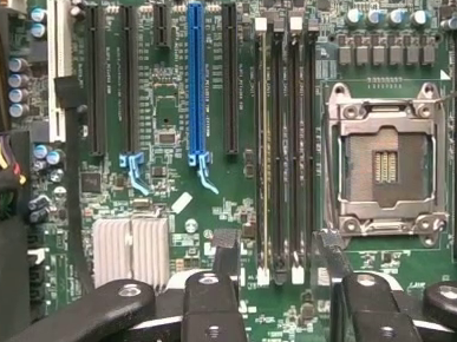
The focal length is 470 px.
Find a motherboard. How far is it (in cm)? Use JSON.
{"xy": [268, 80], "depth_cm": 28.5}
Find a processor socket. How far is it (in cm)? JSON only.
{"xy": [390, 145], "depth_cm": 28.6}
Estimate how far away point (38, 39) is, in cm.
27.9
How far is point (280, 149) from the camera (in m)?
0.285
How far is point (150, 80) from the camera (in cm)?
28.5
